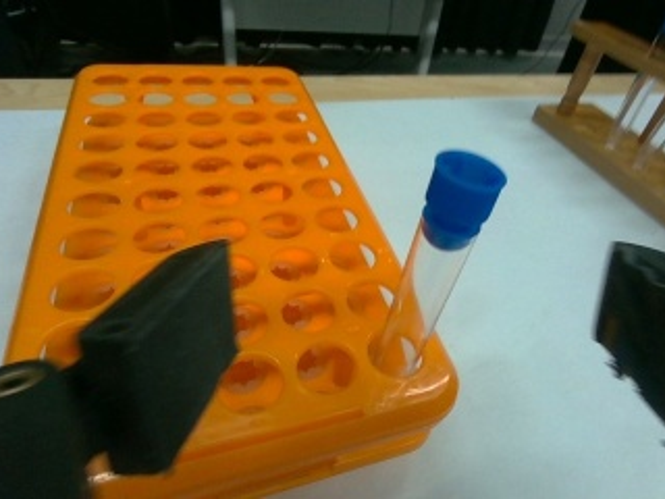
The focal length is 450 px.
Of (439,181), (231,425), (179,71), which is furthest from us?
(179,71)

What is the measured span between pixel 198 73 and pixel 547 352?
9.81 inches

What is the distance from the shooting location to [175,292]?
2.93 inches

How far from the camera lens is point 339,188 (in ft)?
0.685

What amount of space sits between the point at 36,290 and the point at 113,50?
1.778 m

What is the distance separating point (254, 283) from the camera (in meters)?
0.159

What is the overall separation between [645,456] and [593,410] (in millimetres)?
24

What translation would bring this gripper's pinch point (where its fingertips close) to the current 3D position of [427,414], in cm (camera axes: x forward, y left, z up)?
(2.1, -0.8, -4.2)

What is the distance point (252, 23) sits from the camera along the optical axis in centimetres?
157.7

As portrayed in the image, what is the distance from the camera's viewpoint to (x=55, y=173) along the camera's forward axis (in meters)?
0.194

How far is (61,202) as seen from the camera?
0.180m

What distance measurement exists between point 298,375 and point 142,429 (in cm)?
7.3

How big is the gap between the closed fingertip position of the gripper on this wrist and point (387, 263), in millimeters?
61

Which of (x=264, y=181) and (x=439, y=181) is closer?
(x=439, y=181)

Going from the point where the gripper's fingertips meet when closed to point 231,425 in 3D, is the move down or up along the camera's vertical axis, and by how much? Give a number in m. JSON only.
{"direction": "down", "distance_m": 0.039}

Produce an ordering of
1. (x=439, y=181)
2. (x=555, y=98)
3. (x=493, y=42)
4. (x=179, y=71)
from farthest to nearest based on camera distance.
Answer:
1. (x=493, y=42)
2. (x=555, y=98)
3. (x=179, y=71)
4. (x=439, y=181)

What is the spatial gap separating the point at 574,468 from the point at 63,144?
0.252 meters

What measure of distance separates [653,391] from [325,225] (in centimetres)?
13.4

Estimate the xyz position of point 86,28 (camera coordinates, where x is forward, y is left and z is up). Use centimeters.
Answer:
(163.9, 84.8, 76.7)

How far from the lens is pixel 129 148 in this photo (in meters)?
0.211

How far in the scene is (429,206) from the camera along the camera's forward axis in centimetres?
10.3

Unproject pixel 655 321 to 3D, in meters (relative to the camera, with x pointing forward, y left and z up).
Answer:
(0.073, -0.056, -0.012)

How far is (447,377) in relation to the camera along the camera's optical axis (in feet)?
0.454

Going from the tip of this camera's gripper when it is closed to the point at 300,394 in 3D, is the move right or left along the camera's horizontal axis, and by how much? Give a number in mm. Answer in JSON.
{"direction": "left", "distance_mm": 29}

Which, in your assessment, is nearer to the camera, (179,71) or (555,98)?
(179,71)

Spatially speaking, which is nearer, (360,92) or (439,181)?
(439,181)

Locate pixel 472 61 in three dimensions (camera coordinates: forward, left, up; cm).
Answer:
(234.6, -74.9, 100.4)
